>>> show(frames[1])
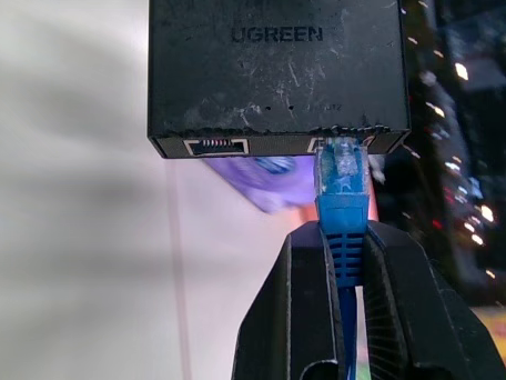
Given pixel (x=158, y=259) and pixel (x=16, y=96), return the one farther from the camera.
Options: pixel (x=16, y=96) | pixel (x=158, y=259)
pixel (x=158, y=259)
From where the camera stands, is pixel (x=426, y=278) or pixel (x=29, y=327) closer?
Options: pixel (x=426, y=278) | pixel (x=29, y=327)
pixel (x=426, y=278)
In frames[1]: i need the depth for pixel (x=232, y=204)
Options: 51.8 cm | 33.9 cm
33.9 cm
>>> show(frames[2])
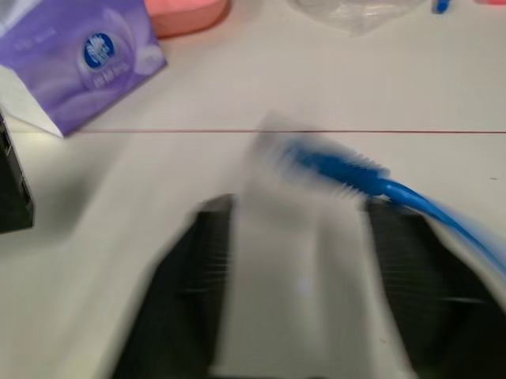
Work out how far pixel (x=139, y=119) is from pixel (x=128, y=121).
0.8 cm
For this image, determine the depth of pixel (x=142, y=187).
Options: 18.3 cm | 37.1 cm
18.3 cm
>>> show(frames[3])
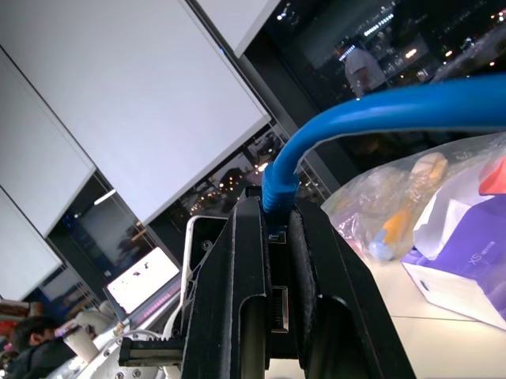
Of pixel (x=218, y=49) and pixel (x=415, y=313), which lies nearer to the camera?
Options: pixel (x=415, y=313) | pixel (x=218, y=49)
pixel (x=415, y=313)
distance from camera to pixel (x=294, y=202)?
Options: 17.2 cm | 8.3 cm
8.3 cm
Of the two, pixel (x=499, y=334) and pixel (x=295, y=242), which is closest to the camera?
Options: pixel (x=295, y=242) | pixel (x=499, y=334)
pixel (x=295, y=242)
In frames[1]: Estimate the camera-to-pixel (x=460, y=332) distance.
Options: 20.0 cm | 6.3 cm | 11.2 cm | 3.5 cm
6.3 cm
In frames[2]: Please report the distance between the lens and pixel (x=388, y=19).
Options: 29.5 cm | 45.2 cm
29.5 cm
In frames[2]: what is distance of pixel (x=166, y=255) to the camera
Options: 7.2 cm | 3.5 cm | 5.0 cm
7.2 cm
